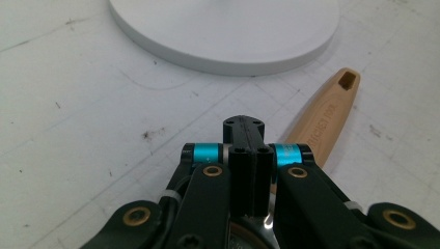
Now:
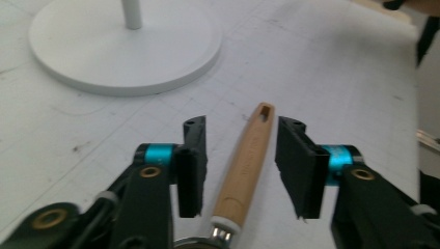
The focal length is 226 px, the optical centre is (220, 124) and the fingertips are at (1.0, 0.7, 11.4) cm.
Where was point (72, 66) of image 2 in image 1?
[150, 24]
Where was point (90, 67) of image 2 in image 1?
[173, 29]
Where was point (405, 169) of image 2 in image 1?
out of view
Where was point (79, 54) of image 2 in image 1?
[160, 10]
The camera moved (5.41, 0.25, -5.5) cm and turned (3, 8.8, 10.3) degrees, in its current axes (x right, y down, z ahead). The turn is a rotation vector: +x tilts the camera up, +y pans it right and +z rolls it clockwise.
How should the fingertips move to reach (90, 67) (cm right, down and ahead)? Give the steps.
Same point in image 1: (173, 29)
Lens distortion: small
With the camera's turn undone = (173, 29) rotated by (-3, -8.8, -10.3) degrees = (121, 52)
Disparity in x = 121 − 90 = 31 px
Pixels from centre = 121 − 220 = -99 px
Depth = (focal length × move right − pixels from centre × move ahead) ÷ disparity = (226 × 5.41 − (-99) × (-5.5)) ÷ 31 = (1222.66 − 544.5) ÷ 31 = 678.16 ÷ 31 = 21.9 cm
Right of the camera = (x − centre x) × depth ÷ focal length = (90 − 220) × 21.9 ÷ 226 = -12.6 cm
Down from the camera = (y − centre y) × depth ÷ focal length = (67 − 124) × 21.9 ÷ 226 = -5.5 cm
Offset = (right, down, depth) − fingertips = (-12.6, -5.5, 21.9) − (1.0, 0.7, 11.4) = (-13.6, -6.2, 10.5) cm
Between the fingers? no
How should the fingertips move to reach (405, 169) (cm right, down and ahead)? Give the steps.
Same point in image 1: out of view, so can't triangulate
Depth ≈ 20.9 cm
Right of the camera ≈ 17.3 cm
Down from the camera ≈ 4.2 cm
Offset = (right, down, depth) − fingertips = (17.3, 4.2, 20.9) − (1.0, 0.7, 11.4) = (16.3, 3.5, 9.5) cm
Between the fingers? no
